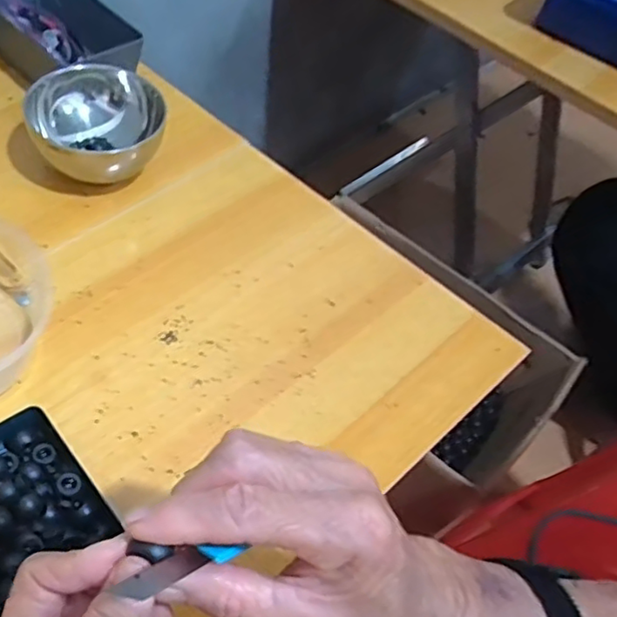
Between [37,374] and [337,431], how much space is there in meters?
0.207

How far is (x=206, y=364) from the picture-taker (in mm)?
432

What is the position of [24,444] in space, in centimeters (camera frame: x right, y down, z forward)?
(-17.2, 8.2, 34.2)

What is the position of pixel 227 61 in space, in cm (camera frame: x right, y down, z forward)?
(-13.2, -34.9, 97.5)

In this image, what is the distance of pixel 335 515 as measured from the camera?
21.6cm

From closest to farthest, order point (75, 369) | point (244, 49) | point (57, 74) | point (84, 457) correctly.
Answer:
point (84, 457) < point (75, 369) < point (57, 74) < point (244, 49)

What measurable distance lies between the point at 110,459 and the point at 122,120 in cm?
29.5

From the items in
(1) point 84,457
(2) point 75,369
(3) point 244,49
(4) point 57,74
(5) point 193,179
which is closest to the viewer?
(1) point 84,457

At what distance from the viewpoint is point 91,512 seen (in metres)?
0.320

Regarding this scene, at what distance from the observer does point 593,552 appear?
52.3 centimetres

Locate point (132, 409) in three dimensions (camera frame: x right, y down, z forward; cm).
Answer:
(-11.8, 6.7, 39.4)

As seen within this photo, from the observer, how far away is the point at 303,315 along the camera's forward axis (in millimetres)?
489

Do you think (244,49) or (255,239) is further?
(244,49)

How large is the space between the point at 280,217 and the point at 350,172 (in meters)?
1.125

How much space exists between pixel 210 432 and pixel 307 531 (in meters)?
0.195

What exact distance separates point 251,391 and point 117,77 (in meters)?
0.272

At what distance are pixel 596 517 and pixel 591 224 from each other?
50.9 cm

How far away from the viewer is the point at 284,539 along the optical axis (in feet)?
0.686

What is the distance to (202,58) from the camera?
3.052 ft

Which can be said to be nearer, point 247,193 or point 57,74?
point 57,74

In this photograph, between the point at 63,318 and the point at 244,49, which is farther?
the point at 244,49

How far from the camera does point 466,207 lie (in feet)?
3.642

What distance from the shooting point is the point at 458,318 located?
1.716 ft
